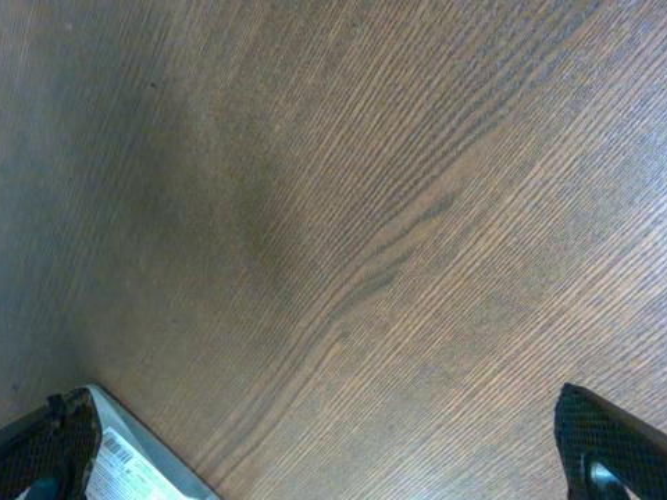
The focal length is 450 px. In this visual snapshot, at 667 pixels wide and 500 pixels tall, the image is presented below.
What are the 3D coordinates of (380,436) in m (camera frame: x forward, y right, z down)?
(0.275, 0.028, 0.113)

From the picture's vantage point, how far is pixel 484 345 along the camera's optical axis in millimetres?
240

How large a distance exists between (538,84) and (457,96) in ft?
0.114

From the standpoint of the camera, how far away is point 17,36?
0.293 m

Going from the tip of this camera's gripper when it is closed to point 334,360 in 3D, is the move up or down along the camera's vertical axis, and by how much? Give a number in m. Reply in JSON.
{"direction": "down", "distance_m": 0.032}

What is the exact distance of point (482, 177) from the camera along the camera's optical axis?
220mm

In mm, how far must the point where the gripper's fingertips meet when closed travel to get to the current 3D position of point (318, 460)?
225

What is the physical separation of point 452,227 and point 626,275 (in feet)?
0.264

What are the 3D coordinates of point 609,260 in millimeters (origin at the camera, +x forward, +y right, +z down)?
(212, 127, 5)

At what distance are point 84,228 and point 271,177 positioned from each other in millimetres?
156

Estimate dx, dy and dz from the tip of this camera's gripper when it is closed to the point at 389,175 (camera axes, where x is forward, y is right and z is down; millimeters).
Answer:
(140, 33, -73)

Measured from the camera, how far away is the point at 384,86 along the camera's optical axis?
225mm

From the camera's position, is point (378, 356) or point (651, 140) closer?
point (651, 140)

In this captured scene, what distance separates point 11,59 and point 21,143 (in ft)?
0.188

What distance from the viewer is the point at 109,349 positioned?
0.333 metres

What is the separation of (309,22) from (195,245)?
0.147 m

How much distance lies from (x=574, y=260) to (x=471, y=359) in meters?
0.072

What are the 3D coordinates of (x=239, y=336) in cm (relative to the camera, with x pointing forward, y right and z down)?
(29.0, -6.1, 5.6)

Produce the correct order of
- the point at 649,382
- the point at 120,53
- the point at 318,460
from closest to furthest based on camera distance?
1. the point at 649,382
2. the point at 120,53
3. the point at 318,460

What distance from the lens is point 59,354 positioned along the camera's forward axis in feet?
1.164

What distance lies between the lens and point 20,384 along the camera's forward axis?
382 mm

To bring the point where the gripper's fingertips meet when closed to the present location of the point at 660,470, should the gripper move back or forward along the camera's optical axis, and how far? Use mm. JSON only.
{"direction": "back", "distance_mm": 29}

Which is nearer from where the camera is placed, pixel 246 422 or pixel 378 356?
pixel 378 356

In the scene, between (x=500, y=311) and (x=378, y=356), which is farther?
(x=378, y=356)

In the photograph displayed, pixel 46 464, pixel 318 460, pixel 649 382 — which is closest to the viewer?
pixel 46 464

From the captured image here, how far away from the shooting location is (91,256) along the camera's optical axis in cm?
31.7

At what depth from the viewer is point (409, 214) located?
236mm
